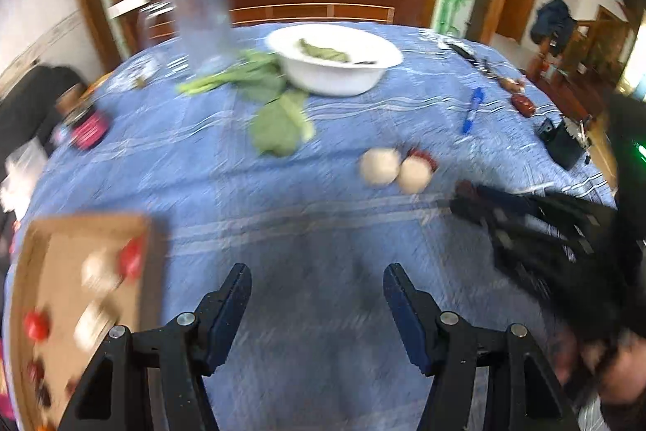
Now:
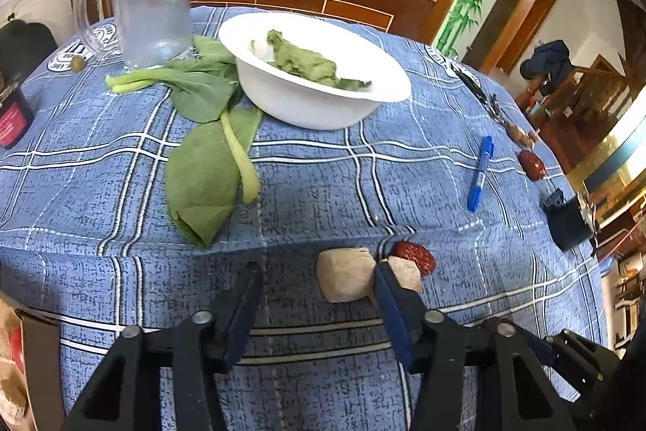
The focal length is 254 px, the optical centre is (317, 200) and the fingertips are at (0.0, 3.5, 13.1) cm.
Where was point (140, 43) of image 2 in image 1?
[203, 58]
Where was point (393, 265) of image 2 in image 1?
[409, 163]
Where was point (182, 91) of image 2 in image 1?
[247, 85]
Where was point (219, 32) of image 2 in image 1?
[263, 44]
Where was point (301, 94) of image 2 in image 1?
[332, 73]
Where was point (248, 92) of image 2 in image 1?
[293, 80]
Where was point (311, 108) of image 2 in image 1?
[340, 81]
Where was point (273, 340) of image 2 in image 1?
[335, 211]
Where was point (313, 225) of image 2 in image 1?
[351, 148]
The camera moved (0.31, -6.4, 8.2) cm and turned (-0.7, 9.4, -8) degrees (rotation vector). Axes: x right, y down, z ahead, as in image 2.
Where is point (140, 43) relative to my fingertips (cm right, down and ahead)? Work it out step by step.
In image 1: (203, 58)
Lens distortion: too large to triangulate
Depth ≈ 15.8 cm
Right of the camera ≈ -16.5 cm
Down from the camera ≈ -14.5 cm
From the fingertips = (right, down, depth) − fingertips = (-16.5, -14.5, 15.8) − (0.0, 3.5, 13.1) = (-16.5, -18.0, 2.7) cm
If I closed now, would that point be between the fingertips? no
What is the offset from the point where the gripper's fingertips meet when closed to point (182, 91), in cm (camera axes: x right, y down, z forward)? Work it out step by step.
In image 1: (247, 85)
Lens distortion: too large to triangulate
Depth ≈ 17.1 cm
Right of the camera ≈ -11.0 cm
Down from the camera ≈ -8.8 cm
From the fingertips = (right, down, depth) − fingertips = (-11.0, -8.8, 17.1) − (0.0, 3.5, 13.1) = (-11.0, -12.3, 4.0) cm
If I closed now, would that point be between the fingertips? no
